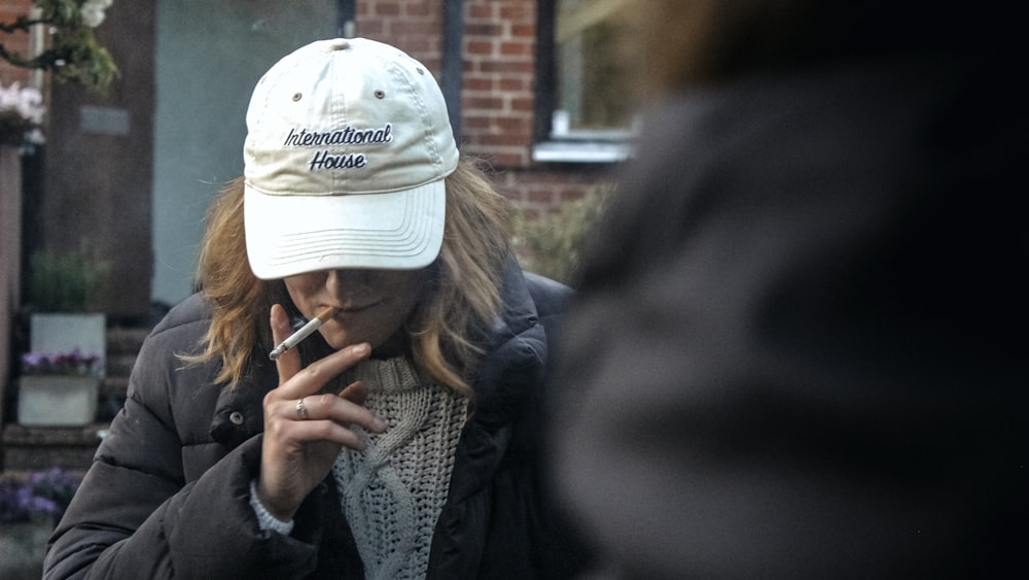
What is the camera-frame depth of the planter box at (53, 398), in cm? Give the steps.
Edge pixels: (17, 402), (98, 402)
Real size across the line of sight ~ 36.1 cm
Size in pixels = 98 - 17 = 81 px
Focal length ~ 1420 px
Distance = focal length * real size / size in pixels = 1420 * 36.1 / 81 = 632.9 cm
